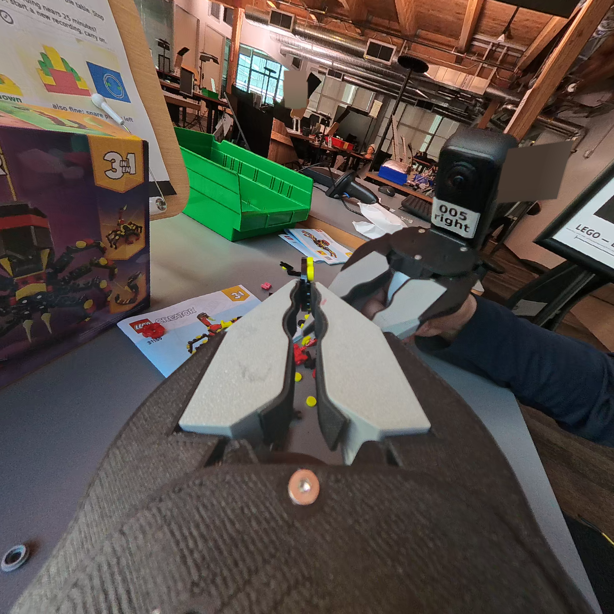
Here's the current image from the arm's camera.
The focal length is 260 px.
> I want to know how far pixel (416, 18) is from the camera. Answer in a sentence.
From where the picture was taken, pixel (416, 18) is about 499.4cm away.
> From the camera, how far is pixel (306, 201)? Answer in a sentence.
Pixel (306, 201) lies at roughly 52.6cm from the camera.
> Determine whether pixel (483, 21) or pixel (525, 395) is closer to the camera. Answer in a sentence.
Of pixel (483, 21) and pixel (525, 395), the camera is closer to pixel (525, 395).
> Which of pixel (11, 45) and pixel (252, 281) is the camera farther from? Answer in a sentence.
In terms of distance to the camera, between pixel (11, 45) and pixel (252, 281) the larger belongs to pixel (252, 281).
